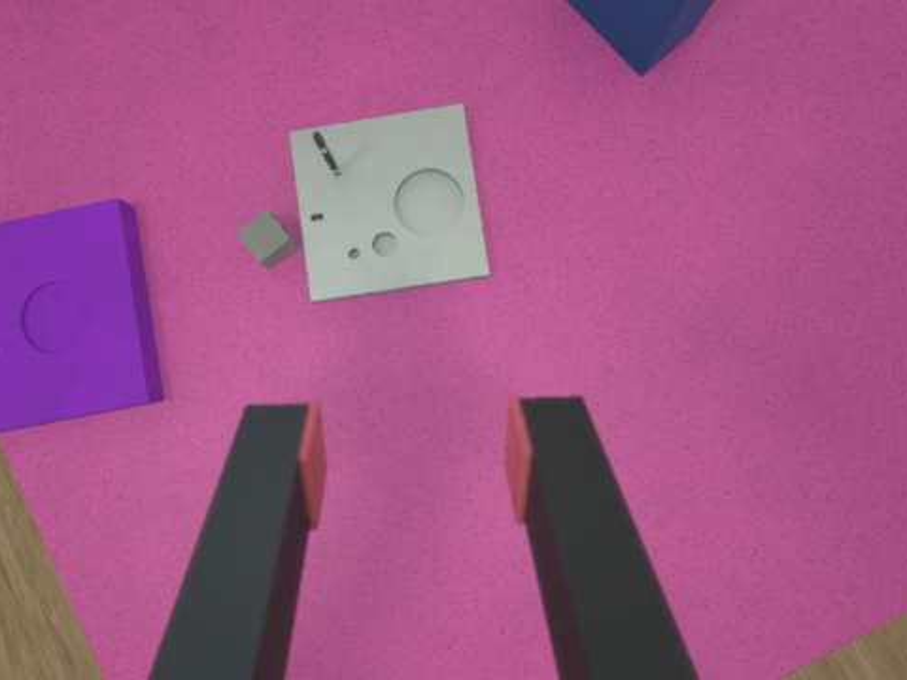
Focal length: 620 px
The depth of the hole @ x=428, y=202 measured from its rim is 1.0 centimetres.
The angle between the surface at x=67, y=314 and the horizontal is 0 deg.
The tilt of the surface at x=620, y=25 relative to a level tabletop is 90 deg.
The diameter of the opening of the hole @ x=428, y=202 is 5.2 centimetres.
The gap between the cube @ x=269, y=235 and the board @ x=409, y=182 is 0.6 centimetres.
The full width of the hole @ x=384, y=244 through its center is 1.8 centimetres.
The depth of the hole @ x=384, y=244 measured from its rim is 1.1 centimetres.
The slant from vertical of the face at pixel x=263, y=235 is 90 deg.
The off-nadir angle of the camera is 5 deg.
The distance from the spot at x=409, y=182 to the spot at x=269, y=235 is 11.2 centimetres.
